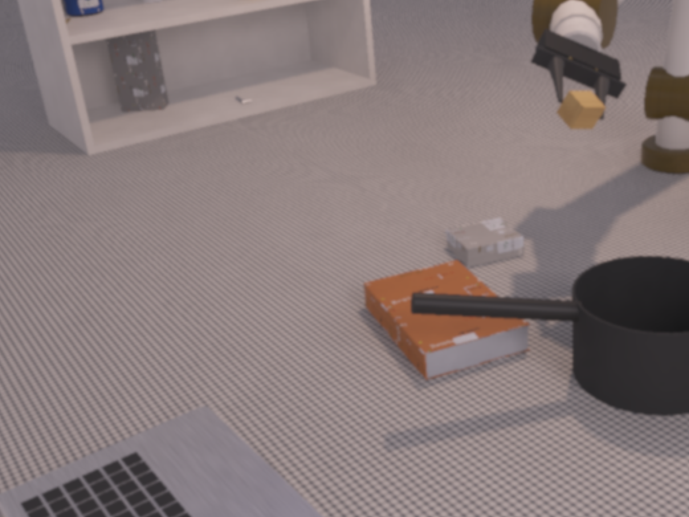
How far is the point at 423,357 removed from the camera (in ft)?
3.159

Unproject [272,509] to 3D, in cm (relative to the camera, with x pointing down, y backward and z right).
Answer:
(22.0, -79.4, -6.3)

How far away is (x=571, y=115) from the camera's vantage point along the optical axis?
1009 mm

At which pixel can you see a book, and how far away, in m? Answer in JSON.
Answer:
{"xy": [441, 334], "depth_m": 0.990}

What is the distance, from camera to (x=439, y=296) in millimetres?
888

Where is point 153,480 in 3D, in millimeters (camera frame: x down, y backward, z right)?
(205, -847, -176)

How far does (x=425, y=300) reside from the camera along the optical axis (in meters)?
0.884

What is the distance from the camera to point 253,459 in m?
0.861

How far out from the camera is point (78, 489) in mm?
848

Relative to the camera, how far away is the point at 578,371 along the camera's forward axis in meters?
0.930

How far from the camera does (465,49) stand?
2.303 meters

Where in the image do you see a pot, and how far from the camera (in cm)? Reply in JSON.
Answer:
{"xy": [628, 354], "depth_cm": 85.6}
